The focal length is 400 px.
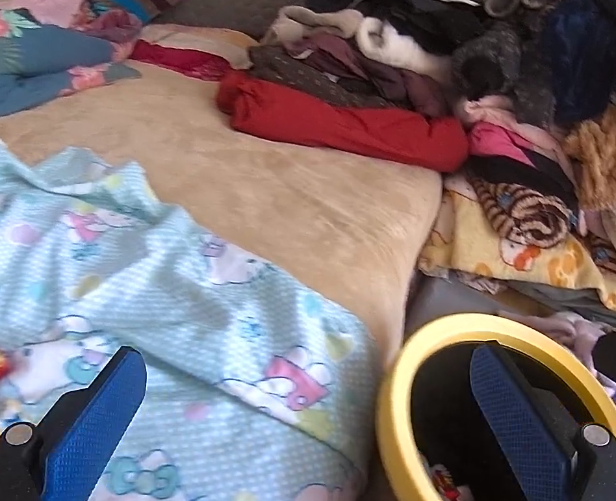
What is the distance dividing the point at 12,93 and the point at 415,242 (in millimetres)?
842

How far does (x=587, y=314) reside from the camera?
743mm

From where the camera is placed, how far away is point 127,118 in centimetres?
69.6

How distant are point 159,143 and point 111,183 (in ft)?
0.792

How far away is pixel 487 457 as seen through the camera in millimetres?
415

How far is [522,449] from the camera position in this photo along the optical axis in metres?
0.075

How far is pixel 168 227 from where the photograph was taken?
36.3cm

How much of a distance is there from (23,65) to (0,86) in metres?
0.076

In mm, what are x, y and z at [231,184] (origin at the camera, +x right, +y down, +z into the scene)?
(-108, -93, 557)

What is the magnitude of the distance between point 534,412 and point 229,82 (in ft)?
2.831

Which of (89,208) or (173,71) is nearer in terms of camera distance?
(89,208)

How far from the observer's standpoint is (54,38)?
2.282 ft

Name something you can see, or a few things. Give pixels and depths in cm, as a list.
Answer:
- tan bed cover (276,181): 60.0 cm
- light blue Hello Kitty sheet (173,297): 32.4 cm

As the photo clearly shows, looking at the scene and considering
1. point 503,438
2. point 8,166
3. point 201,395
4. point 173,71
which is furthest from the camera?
point 173,71

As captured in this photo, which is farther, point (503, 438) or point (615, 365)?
point (615, 365)

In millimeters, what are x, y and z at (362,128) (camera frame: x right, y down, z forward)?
(110, -243, 767)

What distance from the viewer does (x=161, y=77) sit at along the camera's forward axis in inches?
39.21

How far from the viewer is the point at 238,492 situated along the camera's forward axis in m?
0.213
